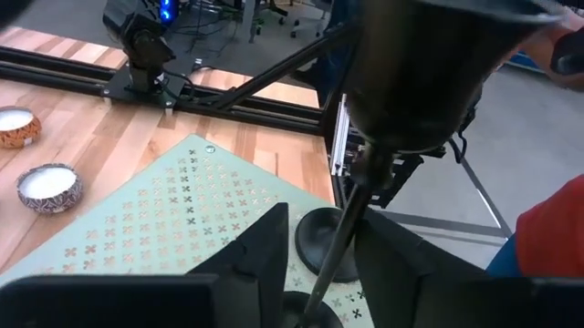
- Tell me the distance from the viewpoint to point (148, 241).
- Approximately 217 mm.
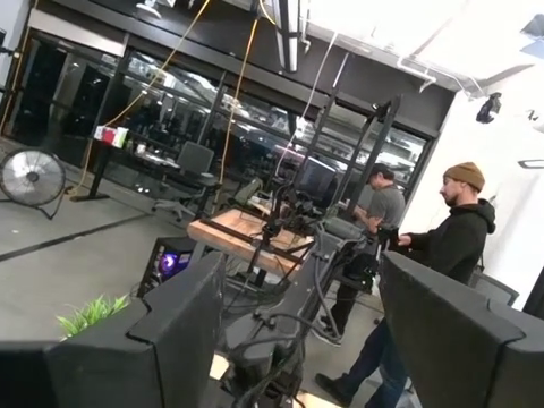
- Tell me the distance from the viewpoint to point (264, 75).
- Approximately 4490 mm.
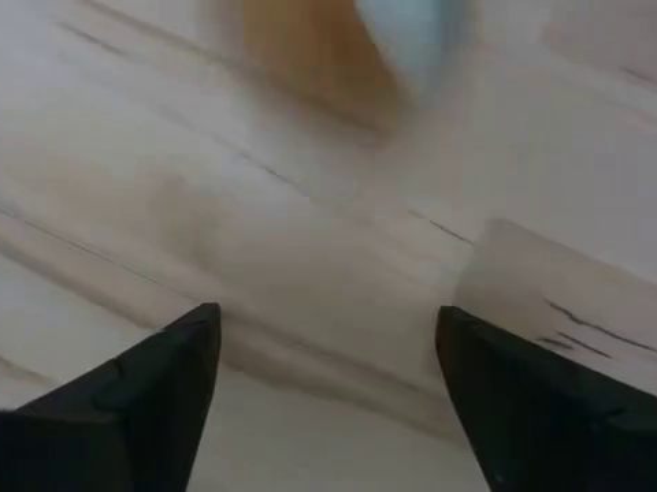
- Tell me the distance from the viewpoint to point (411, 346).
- Approximately 109 mm.
